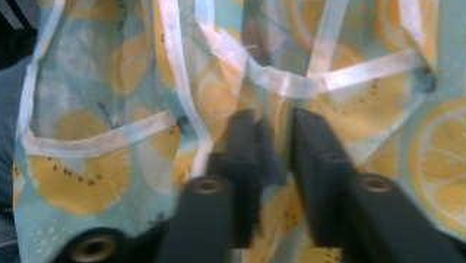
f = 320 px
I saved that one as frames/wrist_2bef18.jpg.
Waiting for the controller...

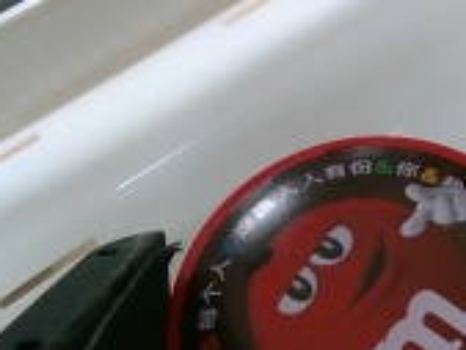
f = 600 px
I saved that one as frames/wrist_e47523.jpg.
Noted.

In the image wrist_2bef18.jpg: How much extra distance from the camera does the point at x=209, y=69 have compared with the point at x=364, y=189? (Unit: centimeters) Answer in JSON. {"value_cm": 3.6}
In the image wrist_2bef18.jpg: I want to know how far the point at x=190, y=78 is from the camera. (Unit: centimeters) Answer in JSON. {"value_cm": 10.3}
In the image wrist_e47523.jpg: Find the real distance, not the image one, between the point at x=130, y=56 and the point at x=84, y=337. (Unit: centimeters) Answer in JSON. {"value_cm": 18.4}
